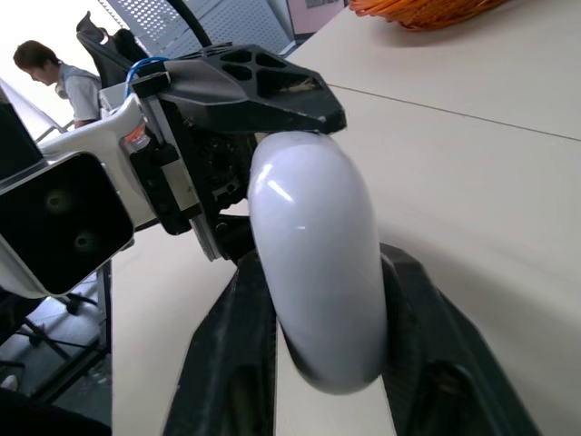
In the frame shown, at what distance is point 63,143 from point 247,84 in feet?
0.31

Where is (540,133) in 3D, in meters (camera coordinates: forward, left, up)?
(0.248, -0.176, 0.061)

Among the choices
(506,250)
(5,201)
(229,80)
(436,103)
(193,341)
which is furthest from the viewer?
(436,103)

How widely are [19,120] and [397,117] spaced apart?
313 mm

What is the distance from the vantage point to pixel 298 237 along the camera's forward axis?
6.1 centimetres

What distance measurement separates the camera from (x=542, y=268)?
18.8cm

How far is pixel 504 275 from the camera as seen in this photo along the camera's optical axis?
195 millimetres

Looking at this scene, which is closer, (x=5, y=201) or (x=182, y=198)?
(x=5, y=201)

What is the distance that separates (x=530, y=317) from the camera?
0.572ft

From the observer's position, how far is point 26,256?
12.2 cm

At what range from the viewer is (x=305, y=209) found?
2.39 inches

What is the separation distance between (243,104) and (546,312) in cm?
17.9

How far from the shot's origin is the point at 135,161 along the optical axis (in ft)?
0.43

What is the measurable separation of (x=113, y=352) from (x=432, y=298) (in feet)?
1.08

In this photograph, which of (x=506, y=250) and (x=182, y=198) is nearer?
(x=182, y=198)

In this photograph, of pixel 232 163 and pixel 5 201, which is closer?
pixel 5 201

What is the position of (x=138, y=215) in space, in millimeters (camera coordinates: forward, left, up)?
(158, 69, 2)

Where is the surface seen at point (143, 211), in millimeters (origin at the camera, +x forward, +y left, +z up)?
(155, 66, 4)

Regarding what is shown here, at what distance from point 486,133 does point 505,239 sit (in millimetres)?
107

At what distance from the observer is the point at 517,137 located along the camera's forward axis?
25.7 cm

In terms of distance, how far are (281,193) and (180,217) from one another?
9.9cm

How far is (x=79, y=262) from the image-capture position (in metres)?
0.13

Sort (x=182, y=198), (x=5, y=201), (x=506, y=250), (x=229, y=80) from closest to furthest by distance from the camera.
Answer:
1. (x=229, y=80)
2. (x=5, y=201)
3. (x=182, y=198)
4. (x=506, y=250)
